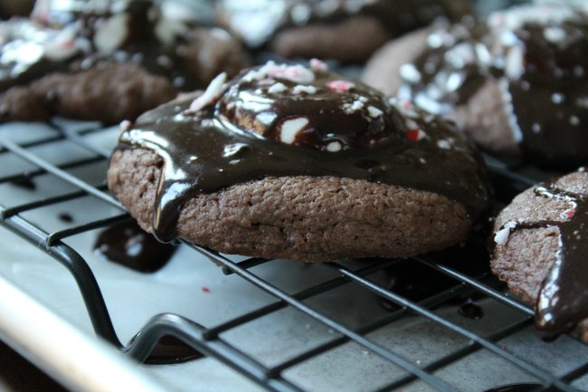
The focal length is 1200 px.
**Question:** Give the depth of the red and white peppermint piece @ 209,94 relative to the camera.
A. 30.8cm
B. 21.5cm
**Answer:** B. 21.5cm

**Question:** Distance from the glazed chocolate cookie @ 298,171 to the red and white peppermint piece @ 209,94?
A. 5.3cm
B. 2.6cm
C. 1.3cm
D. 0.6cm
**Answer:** B. 2.6cm

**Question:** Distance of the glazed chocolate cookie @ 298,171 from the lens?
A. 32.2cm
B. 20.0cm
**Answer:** B. 20.0cm

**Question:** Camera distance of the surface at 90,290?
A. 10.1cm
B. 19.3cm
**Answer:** B. 19.3cm

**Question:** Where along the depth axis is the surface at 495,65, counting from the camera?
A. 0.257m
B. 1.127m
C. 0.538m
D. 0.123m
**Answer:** A. 0.257m

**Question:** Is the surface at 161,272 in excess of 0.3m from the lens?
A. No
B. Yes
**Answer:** A. No

